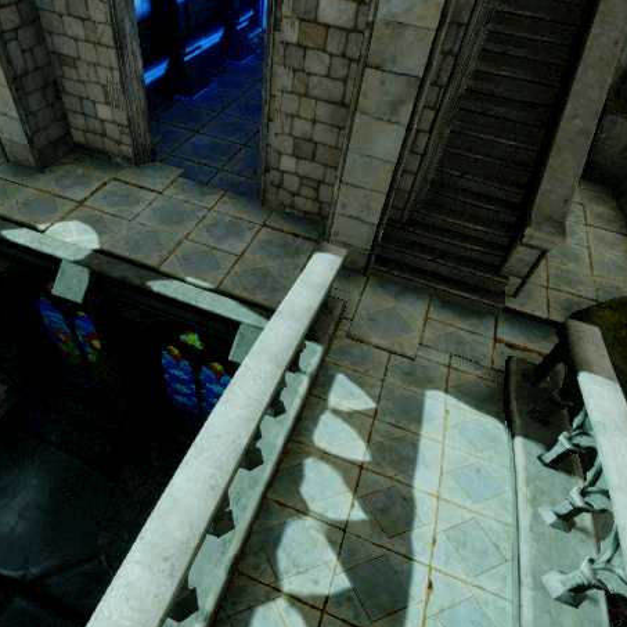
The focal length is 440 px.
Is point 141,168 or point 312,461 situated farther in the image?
point 141,168

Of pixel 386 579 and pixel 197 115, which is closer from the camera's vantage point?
pixel 386 579

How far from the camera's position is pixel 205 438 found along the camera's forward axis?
10.5ft

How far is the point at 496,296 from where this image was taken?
7.35 metres

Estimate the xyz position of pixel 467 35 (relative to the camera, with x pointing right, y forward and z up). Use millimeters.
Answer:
(1850, 5612, 3391)

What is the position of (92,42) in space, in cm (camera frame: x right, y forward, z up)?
(-381, 741, 464)

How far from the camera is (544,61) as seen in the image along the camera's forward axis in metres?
7.81

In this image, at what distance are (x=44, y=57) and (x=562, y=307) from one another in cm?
995

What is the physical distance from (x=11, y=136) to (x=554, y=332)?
33.4 feet

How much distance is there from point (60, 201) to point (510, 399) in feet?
26.5

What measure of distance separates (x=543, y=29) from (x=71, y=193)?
29.1 ft

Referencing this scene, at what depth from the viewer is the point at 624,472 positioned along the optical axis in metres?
3.68

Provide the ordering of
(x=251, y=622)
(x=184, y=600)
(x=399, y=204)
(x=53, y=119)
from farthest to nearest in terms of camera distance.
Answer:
(x=53, y=119) > (x=399, y=204) > (x=251, y=622) > (x=184, y=600)

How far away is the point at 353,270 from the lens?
7650 mm

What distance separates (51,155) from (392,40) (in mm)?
6979

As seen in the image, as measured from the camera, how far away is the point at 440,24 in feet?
16.2

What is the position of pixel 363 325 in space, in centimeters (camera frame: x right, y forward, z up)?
(73, 679, -19)

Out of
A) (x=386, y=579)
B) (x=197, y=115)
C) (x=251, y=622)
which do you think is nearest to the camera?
(x=251, y=622)

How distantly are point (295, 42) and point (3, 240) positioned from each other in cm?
568

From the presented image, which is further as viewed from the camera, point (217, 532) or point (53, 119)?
point (53, 119)

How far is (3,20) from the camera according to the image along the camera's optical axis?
6.79 m

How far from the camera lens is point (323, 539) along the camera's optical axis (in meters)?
4.26

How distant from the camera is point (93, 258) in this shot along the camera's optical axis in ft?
23.1
